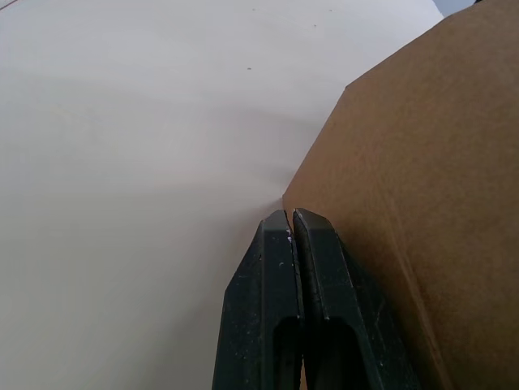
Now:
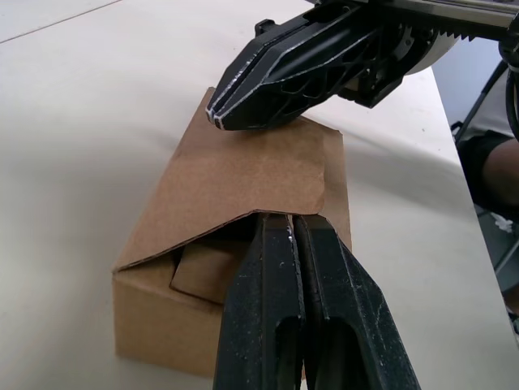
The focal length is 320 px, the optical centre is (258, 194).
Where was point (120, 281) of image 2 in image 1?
moved
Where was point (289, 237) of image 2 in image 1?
on the gripper
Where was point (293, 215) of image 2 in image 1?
on the gripper
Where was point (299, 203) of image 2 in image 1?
moved
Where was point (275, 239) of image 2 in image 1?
on the gripper
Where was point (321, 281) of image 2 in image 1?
on the gripper
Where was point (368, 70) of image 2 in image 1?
out of view
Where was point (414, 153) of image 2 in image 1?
hidden
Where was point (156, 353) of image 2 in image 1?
out of view
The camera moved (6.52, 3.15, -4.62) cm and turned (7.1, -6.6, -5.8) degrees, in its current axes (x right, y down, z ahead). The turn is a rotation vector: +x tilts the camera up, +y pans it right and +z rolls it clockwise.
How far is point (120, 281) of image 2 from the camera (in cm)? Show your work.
Same point in image 1: it moved, so can't triangulate
Estimated depth ≈ 8.4 cm
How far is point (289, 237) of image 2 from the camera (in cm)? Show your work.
Same point in image 1: it moves with the camera, so can't triangulate
Estimated depth ≈ 7.5 cm
